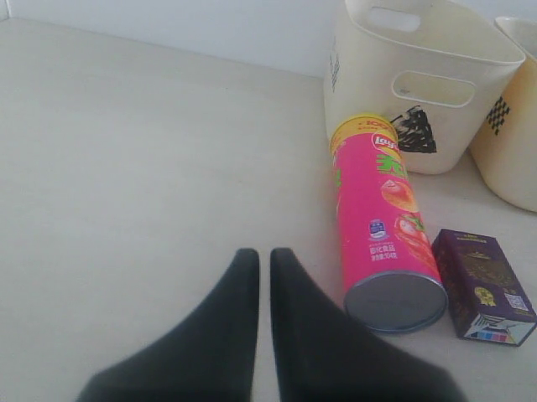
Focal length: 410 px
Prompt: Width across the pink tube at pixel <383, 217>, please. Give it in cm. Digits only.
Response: 6.3

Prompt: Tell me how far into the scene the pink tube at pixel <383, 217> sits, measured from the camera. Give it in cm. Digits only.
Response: 30.6

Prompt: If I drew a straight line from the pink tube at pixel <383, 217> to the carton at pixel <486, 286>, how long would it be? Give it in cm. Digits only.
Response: 8.8

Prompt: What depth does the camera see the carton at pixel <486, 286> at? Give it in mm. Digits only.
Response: 302

